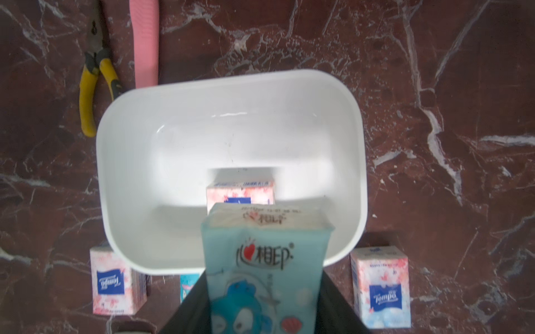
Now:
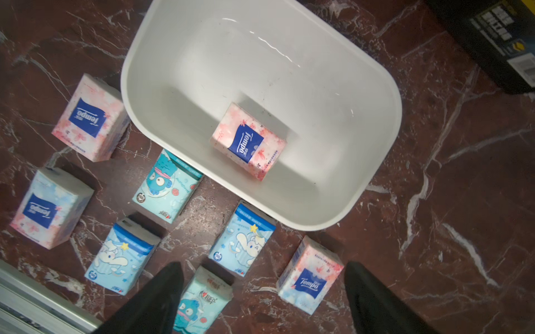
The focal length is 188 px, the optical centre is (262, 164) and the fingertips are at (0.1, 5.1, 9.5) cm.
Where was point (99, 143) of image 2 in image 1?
[130, 296]
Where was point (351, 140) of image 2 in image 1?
[329, 136]
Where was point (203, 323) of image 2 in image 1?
out of view
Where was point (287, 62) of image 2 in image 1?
[231, 117]
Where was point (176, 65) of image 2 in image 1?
[149, 188]
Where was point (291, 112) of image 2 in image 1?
[261, 153]
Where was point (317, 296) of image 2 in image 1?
[403, 305]
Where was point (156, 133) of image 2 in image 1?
[160, 265]
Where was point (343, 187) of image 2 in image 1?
[348, 185]
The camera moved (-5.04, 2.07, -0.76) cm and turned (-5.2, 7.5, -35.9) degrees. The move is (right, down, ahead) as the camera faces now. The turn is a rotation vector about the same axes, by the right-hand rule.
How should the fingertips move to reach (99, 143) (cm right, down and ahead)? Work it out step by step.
Match in image 1: (130, 296)
Lens distortion: small, but non-square pixels can throw off triangulation
Estimated depth: about 21.0 cm
Right of the camera: about -18.3 cm
Down from the camera: about -2.2 cm
From the fingertips = (right, down, depth) - fingertips = (-18.3, -2.2, 21.0) - (0.1, 5.1, 9.5) = (-18.4, -7.3, 11.5) cm
Between the fingers? no
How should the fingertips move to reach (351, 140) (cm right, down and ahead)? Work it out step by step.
Match in image 1: (329, 136)
Lens distortion: small
Without the rotation = (329, 136) rotated by (5.2, -7.5, 35.9) degrees = (313, 157)
Parallax in x = 313 - 351 = -38 px
Pixels from centre = 313 - 262 = 51 px
Depth = (focal length * move right - pixels from centre * move ahead) / parallax = (188 * (-5.04) - 51 * (-0.76)) / (-38) = (-947.52 - (-38.76)) / (-38) = -908.76 / (-38) = 23.9 cm
Right of the camera: about 11.2 cm
Down from the camera: about -2.9 cm
From the fingertips = (right, down, depth) - fingertips = (11.2, -2.9, 23.9) - (0.1, 5.1, 9.5) = (11.1, -8.0, 14.4) cm
Between the fingers? no
